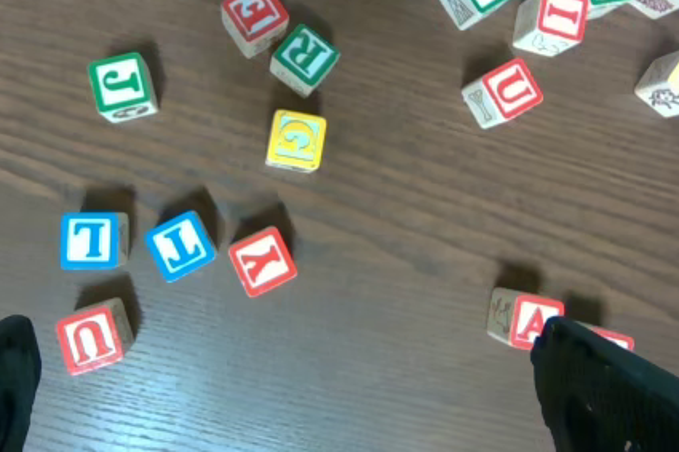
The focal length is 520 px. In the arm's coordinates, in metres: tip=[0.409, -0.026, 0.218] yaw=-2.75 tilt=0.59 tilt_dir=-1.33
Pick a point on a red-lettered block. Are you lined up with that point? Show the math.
Red-lettered block: at (262, 259)
Spot straight below the gripper: (244, 269)
Gap right in the picture ~ 0.010 m
Gap up in the picture ~ 0.006 m
Picture right, in the arm's axes = (cos(yaw), sin(yaw)) = (cos(-2.75), sin(-2.75)) = (-0.924, -0.382)
Picture up, in the arm's axes = (-sin(yaw), cos(yaw)) = (0.382, -0.924)
Move = gap right * picture right + gap up * picture up = 0.010 * (-0.924, -0.382) + 0.006 * (0.382, -0.924) = (-0.007, -0.009) m
Goal = tip + move = (0.409, -0.026) + (-0.007, -0.009) = (0.402, -0.035) m
Length of the move = sqrt((-0.007)**2 + (-0.009)**2) = 0.011 m
Lined up (within 0.02 m)? 0.011 < 0.02, so yes
